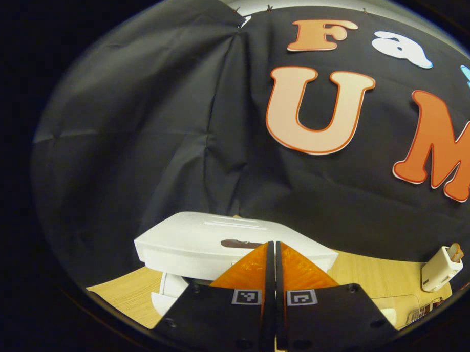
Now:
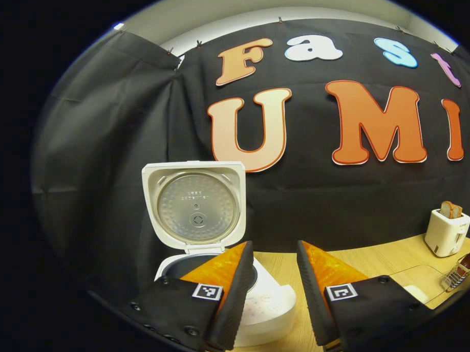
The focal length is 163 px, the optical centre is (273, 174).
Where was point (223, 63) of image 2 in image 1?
[299, 31]
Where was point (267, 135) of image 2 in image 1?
[335, 120]
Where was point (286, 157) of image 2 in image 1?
[347, 150]
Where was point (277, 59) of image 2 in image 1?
[363, 45]
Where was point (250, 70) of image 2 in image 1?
[330, 46]
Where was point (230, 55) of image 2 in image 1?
[308, 25]
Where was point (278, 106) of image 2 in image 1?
[357, 93]
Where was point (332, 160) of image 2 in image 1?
[392, 170]
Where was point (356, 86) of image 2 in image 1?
[441, 105]
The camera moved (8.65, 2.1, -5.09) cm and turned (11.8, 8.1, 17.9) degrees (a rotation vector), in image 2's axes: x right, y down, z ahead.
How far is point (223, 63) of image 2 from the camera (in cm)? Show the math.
Same point in image 1: (299, 31)
Lens distortion: too large to triangulate
Depth ≈ 61.1 cm
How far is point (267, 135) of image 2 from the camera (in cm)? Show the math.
Same point in image 1: (335, 120)
Lens distortion: too large to triangulate
Depth ≈ 51.3 cm
